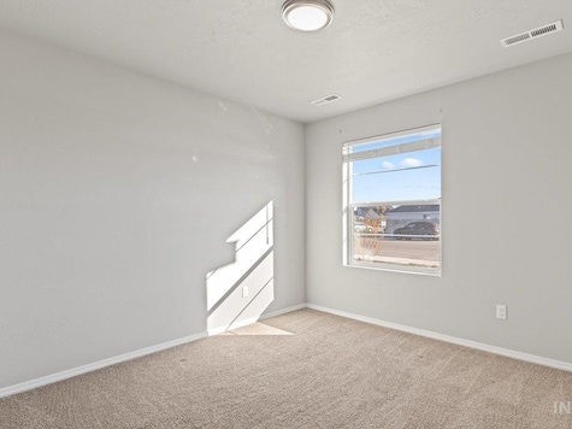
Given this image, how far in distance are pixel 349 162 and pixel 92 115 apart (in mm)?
2743

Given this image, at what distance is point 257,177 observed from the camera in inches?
175

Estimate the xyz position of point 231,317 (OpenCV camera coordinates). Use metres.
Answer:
(-0.59, 1.16, 4.19)

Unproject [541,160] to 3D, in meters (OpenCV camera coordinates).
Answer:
(2.13, -0.45, 2.91)

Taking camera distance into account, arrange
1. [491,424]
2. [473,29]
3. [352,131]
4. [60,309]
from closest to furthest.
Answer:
[491,424] < [473,29] < [60,309] < [352,131]

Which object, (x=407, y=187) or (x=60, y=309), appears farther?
(x=407, y=187)

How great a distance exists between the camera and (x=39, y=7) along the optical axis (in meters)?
2.50

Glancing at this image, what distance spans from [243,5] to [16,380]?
301 cm

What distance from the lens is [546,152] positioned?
2.88 m

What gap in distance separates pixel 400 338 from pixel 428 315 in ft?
1.22

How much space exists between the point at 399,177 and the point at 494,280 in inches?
58.3

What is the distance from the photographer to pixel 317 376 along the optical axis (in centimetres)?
286

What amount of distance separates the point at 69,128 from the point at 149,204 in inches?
34.2

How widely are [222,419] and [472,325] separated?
2.40 meters

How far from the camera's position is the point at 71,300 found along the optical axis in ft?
9.99

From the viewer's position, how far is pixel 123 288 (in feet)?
11.0

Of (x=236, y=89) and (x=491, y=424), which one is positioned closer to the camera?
(x=491, y=424)

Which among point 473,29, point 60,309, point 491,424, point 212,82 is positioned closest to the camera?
point 491,424

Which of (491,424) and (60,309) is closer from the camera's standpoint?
(491,424)

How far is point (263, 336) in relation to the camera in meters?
3.86

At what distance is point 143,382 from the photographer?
113 inches

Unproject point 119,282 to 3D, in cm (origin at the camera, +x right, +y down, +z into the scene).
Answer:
(-143, 59, 332)

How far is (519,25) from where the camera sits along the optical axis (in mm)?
2436
